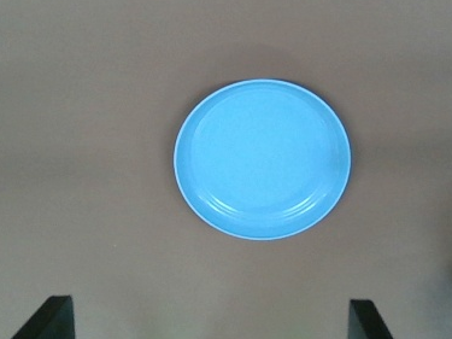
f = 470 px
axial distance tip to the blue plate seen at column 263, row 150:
37.4 cm
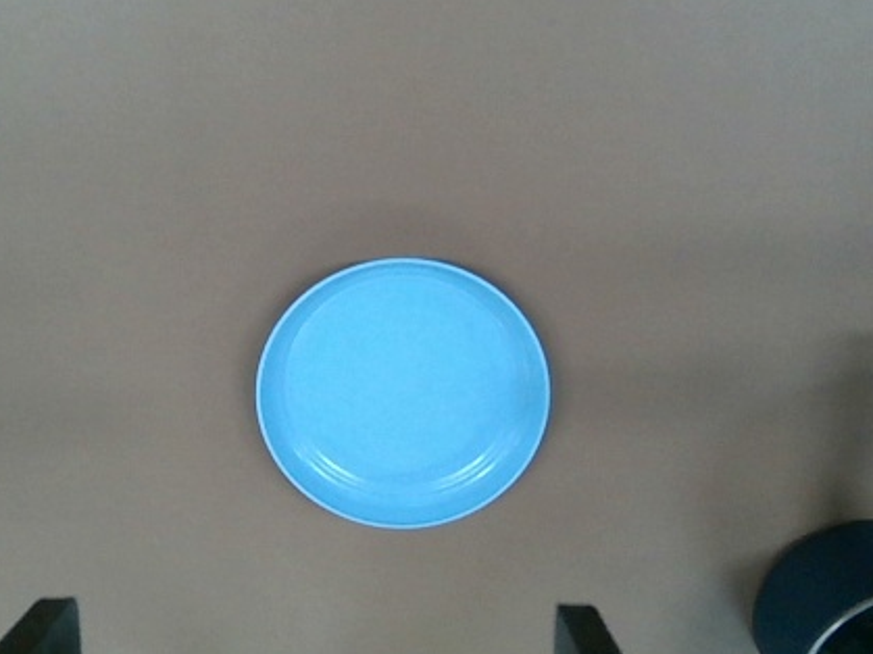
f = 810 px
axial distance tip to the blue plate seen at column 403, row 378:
39.3 cm
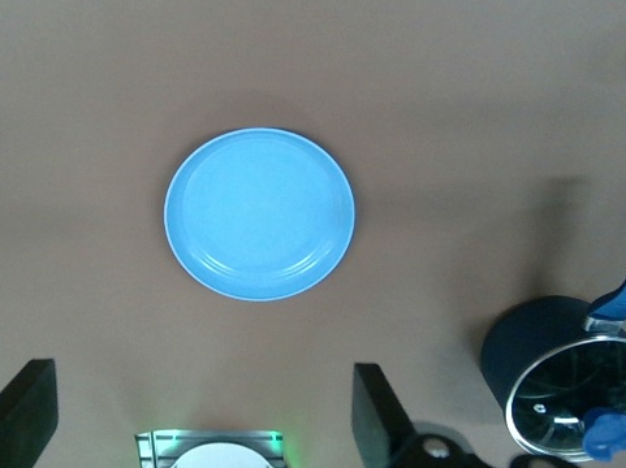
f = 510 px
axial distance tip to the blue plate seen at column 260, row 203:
37.5 cm
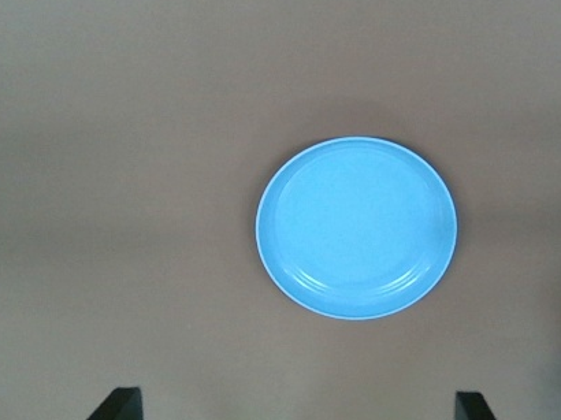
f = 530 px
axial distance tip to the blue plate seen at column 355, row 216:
37.4 cm
